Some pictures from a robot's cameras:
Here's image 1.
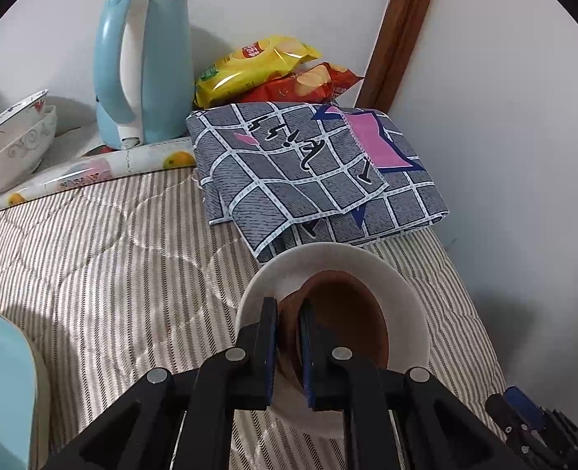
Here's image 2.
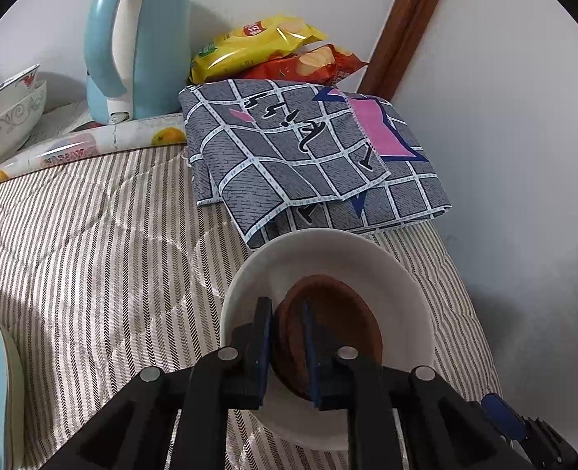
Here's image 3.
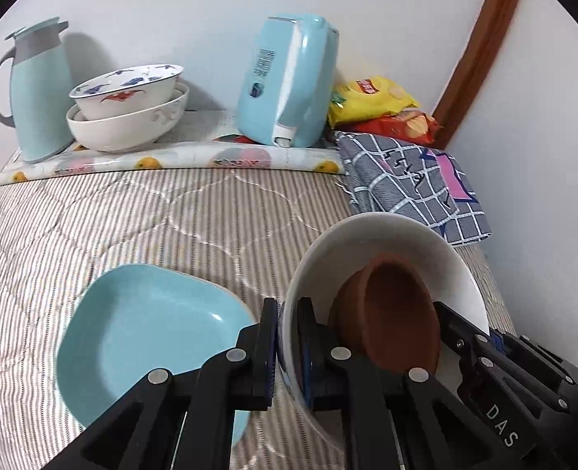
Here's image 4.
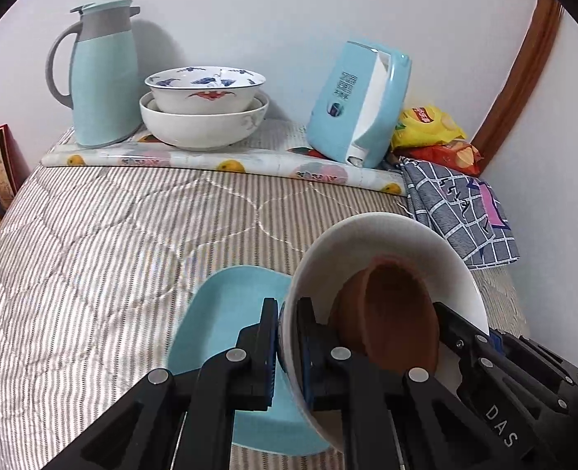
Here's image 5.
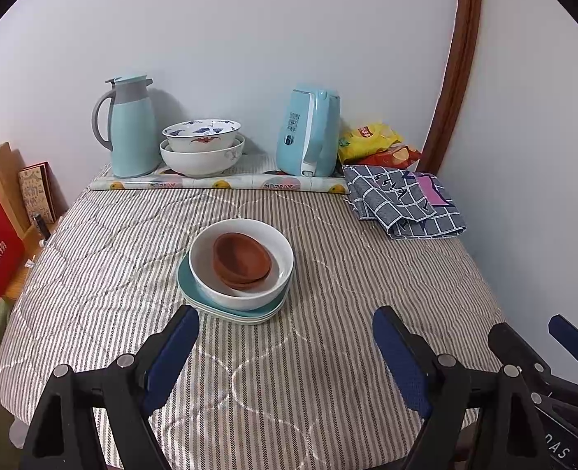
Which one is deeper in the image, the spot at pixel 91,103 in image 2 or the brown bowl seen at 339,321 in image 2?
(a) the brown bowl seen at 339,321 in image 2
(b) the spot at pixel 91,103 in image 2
b
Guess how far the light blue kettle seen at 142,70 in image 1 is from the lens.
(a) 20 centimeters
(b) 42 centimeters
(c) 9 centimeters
a
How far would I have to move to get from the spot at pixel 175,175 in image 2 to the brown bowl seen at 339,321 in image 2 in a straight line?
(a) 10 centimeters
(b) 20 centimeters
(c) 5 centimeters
b
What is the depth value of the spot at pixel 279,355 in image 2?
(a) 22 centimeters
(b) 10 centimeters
b
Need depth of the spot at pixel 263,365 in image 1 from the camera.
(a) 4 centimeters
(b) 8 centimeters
b
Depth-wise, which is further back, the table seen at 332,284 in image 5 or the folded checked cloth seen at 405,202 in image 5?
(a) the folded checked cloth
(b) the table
a
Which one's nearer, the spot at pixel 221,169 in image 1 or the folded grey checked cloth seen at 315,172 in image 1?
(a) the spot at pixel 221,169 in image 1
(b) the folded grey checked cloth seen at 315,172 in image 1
a
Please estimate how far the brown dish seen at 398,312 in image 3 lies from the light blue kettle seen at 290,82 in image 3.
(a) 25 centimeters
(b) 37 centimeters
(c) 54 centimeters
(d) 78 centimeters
a
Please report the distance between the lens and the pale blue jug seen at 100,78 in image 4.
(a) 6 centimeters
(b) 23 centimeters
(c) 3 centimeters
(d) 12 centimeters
b
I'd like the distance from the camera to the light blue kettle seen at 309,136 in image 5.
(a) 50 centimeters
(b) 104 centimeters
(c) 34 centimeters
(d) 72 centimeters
a
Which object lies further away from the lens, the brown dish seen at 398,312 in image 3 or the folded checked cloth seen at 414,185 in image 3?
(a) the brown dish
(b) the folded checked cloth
b
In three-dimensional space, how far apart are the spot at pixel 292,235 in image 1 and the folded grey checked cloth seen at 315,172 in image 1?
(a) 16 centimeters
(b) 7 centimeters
b
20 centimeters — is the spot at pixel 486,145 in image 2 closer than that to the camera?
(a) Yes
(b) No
b
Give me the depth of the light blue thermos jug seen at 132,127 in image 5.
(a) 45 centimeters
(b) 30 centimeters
a
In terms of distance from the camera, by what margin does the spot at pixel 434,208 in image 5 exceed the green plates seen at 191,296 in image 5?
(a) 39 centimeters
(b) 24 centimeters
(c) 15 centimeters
b
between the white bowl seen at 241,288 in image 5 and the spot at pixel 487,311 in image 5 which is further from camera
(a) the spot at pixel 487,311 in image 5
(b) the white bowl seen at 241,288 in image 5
a
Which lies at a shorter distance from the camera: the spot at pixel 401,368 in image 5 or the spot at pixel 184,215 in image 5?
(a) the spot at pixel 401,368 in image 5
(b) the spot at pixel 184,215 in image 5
a
